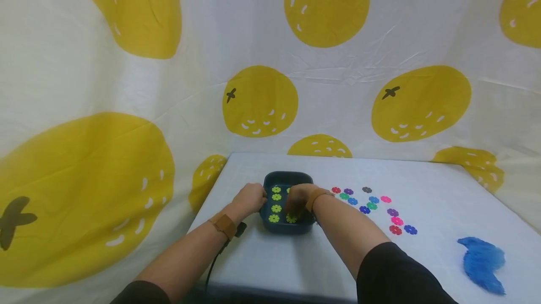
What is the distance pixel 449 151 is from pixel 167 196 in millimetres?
1088

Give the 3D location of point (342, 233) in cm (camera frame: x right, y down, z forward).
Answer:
(11.9, 15.3, 32.6)

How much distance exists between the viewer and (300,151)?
35.82 inches

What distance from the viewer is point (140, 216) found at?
43.3 cm

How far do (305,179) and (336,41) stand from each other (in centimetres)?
52.5

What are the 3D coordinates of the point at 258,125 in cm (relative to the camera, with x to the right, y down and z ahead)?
(-5.5, -12.5, 86.7)

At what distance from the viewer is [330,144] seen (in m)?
0.885

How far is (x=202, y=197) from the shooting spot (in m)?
0.690

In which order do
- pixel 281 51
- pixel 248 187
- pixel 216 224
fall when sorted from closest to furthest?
pixel 216 224 → pixel 248 187 → pixel 281 51

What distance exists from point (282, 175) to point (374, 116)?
18.30 inches

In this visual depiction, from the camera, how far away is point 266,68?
2.357ft

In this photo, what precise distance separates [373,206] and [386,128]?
14.72 inches

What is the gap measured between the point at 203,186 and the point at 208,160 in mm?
103

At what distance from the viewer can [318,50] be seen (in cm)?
67.2

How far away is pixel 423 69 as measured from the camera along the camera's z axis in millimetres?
681

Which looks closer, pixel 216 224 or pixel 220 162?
pixel 216 224

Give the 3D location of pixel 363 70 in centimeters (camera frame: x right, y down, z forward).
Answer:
(32.4, -31.7, 69.0)

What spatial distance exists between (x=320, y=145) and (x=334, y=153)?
83 mm

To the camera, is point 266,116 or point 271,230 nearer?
point 271,230

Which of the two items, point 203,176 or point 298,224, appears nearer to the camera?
point 298,224

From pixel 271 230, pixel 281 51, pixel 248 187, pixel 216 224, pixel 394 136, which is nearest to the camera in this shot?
pixel 216 224

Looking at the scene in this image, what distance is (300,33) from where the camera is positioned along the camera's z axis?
649 mm

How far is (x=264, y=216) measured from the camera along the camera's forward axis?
0.603 metres
